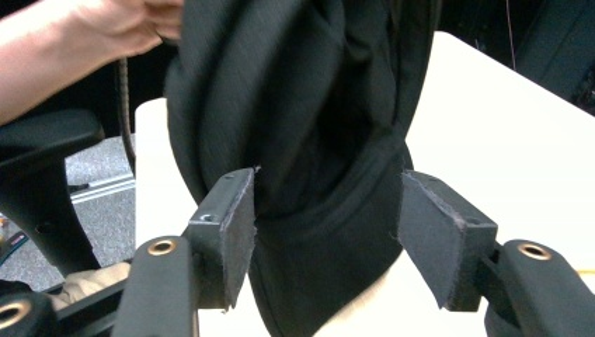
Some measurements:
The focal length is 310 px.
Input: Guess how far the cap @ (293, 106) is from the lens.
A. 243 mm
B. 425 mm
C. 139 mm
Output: C. 139 mm
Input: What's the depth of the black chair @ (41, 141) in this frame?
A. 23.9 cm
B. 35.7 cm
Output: B. 35.7 cm
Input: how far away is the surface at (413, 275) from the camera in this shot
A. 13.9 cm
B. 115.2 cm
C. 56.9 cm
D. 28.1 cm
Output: D. 28.1 cm
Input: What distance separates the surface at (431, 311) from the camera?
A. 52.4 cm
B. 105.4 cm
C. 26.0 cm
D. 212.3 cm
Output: C. 26.0 cm
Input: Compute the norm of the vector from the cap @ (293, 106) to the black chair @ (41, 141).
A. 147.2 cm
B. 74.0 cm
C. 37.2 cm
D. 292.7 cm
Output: C. 37.2 cm
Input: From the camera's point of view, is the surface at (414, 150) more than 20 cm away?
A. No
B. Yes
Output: B. Yes
